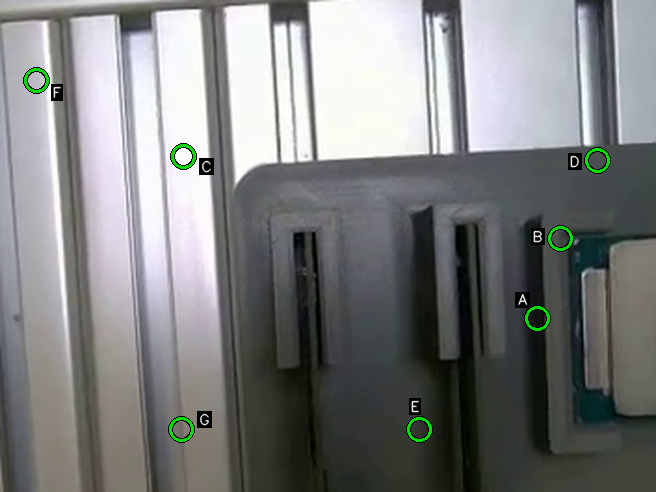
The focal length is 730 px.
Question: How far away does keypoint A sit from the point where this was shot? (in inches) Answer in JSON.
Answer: {"result_in": 7.3}

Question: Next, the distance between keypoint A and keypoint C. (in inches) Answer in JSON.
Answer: {"result_in": 3.9}

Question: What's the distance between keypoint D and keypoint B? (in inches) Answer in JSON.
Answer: {"result_in": 1.0}

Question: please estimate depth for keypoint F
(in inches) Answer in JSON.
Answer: {"result_in": 7.3}

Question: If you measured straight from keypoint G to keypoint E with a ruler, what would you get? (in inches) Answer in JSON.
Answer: {"result_in": 2.4}

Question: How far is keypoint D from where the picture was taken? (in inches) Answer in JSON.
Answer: {"result_in": 7.6}

